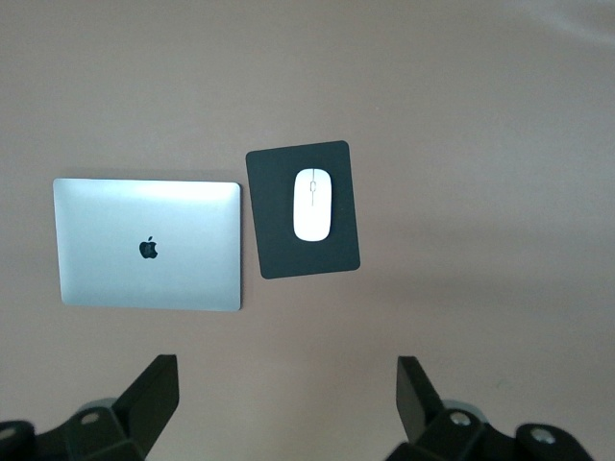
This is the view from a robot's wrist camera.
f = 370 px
Query: Range to the spot at pixel (155, 41)? In cm, please.
Result: 56.9
Query: distance camera the small white oval mouse at (312, 204)
In cm, please.
Result: 57.7
Query: closer to camera: the spot at pixel (197, 148) or the spot at pixel (428, 412)?
Result: spot at pixel (428, 412)
Query: I'd like to know the distance between the spot at pixel (155, 41) and the small white oval mouse at (312, 204). In cm, please.
Result: 34.9
Query: Distance between the spot at pixel (403, 231) and the spot at pixel (240, 62) please
In cm, please.
Result: 36.7
Query: Let me know the depth of the spot at pixel (403, 231). In cm, please.
Result: 60.2
Query: For the log: distance between the spot at pixel (320, 267) and the spot at pixel (409, 278)? In cm, please.
Result: 14.8
